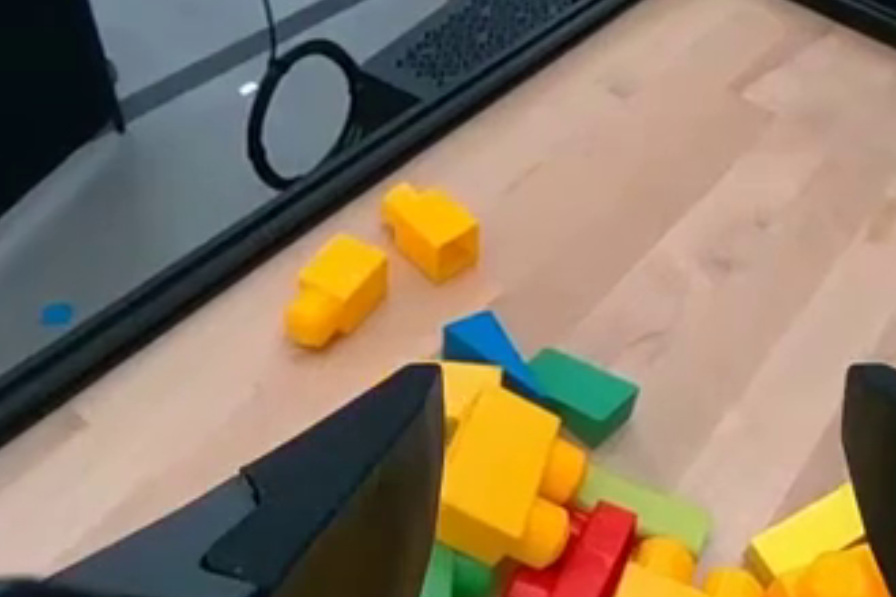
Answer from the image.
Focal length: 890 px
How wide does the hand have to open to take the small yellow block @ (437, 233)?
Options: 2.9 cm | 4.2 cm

4.2 cm

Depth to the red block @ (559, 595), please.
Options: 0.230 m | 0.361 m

0.361 m

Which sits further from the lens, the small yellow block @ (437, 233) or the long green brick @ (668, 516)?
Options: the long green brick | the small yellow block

the small yellow block

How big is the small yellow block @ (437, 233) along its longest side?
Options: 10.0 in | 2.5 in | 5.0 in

2.5 in

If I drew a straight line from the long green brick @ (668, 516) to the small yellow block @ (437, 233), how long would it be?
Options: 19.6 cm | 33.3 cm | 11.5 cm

19.6 cm

